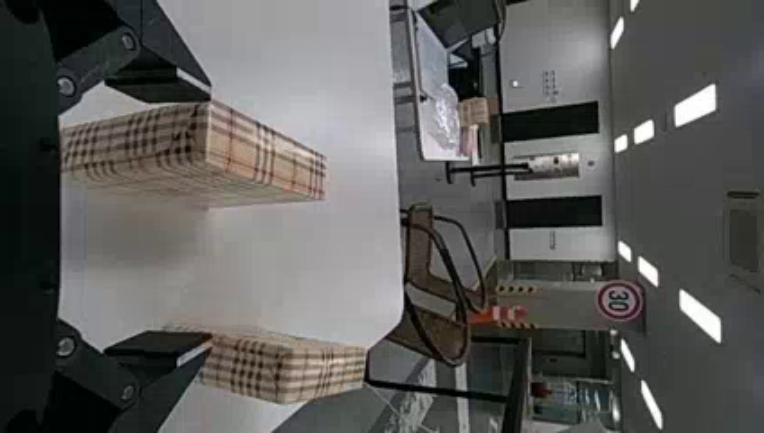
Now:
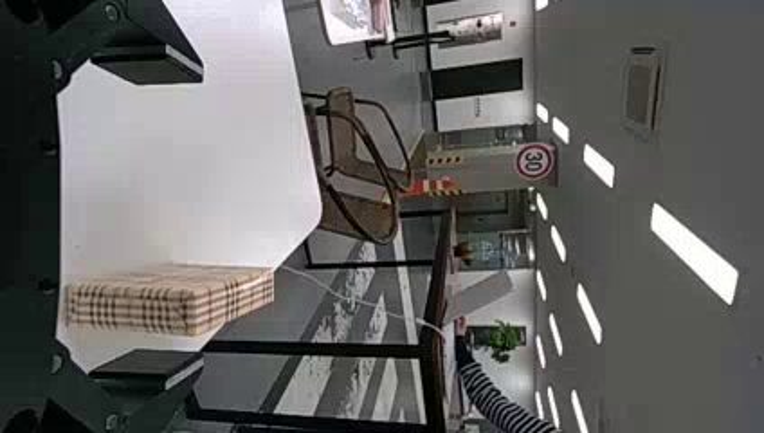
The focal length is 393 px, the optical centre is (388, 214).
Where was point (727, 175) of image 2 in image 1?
out of view
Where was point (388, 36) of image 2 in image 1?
[473, 160]
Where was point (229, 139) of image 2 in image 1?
[333, 219]
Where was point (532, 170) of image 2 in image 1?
[617, 310]
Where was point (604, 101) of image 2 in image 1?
[700, 244]
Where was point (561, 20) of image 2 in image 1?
[645, 163]
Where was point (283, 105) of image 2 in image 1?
[383, 198]
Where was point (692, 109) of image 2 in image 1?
out of view
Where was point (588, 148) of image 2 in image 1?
[684, 294]
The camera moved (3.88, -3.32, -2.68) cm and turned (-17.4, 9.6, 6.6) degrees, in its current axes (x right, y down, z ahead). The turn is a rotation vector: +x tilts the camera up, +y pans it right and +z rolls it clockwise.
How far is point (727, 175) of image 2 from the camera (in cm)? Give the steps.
Same point in image 1: out of view, so can't triangulate
Estimated depth ≈ 254.5 cm
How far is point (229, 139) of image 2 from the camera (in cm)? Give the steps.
Same point in image 1: (333, 219)
Lens distortion: small
Without the rotation = (333, 219) rotated by (17.4, -9.6, -6.6) degrees = (253, 105)
Parallax in y = 105 − 139 = -34 px
Pixels from centre = 105 − 214 = -109 px
Depth = (focal length × move down − pixels from centre × move ahead) / parallax = (393 × (-3.32) − (-109) × (-2.68)) / (-34) = (-1304.76 − 292.12) / (-34) = -1596.88 / (-34) = 47.0 cm
